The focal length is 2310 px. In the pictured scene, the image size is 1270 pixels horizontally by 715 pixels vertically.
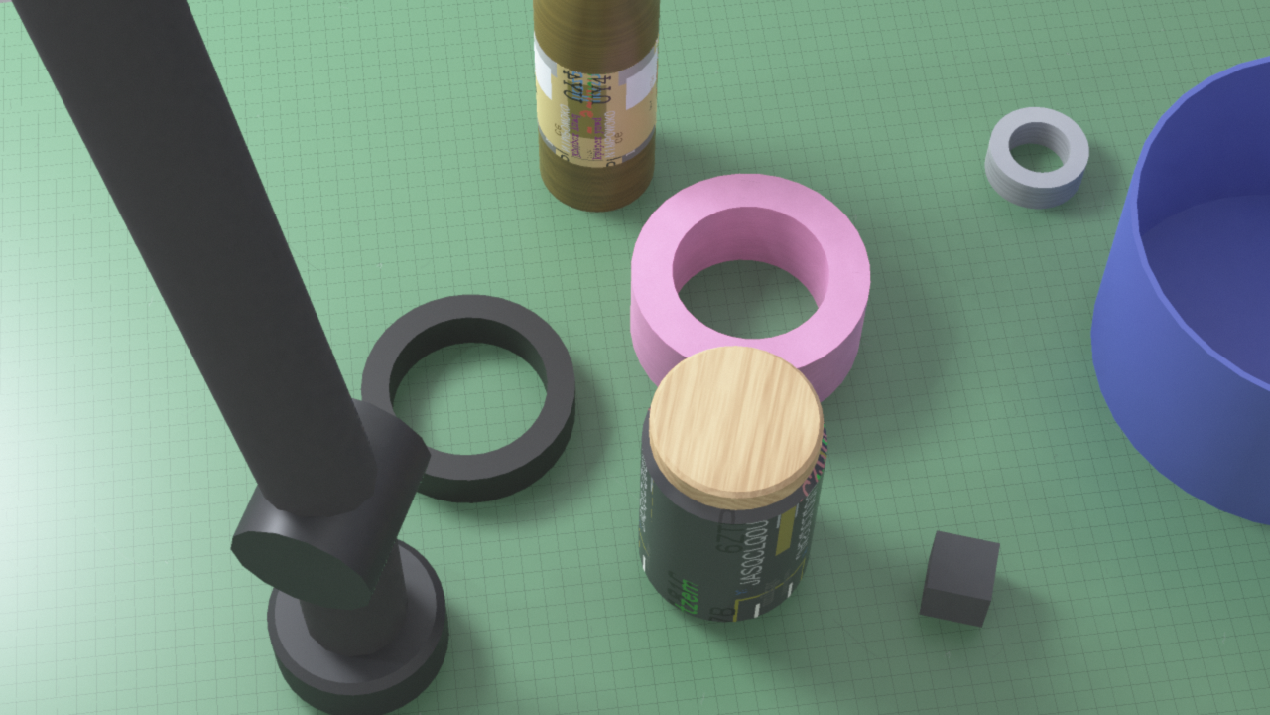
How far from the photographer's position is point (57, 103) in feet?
3.99

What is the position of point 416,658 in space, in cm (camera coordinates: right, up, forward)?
(-9.7, -13.3, 102.3)

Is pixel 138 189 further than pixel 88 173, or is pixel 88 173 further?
pixel 88 173

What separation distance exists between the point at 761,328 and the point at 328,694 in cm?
28.9

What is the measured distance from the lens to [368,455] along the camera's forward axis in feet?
2.99

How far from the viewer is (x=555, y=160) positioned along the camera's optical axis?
116.1 centimetres

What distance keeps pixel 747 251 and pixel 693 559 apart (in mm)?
209

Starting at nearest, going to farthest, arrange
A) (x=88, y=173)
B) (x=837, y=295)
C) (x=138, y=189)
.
1. (x=138, y=189)
2. (x=837, y=295)
3. (x=88, y=173)

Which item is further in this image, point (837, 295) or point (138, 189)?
point (837, 295)

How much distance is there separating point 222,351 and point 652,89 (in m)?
0.38

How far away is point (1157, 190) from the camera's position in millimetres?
1145

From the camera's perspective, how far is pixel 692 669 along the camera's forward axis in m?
1.06

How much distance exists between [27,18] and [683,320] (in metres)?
0.48

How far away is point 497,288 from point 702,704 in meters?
0.24

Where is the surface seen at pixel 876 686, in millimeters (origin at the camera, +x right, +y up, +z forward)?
(110, -150, 1055)

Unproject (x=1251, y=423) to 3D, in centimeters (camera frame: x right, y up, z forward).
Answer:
(27.5, -2.9, 103.1)

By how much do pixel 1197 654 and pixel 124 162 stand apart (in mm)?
578

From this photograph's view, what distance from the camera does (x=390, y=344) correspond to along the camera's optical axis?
1117mm

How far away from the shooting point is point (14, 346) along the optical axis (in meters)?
1.14

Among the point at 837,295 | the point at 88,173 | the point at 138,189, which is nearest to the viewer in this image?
the point at 138,189

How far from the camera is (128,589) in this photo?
1.07 meters

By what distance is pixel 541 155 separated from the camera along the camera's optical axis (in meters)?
1.18

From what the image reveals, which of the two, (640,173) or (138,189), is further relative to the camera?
(640,173)
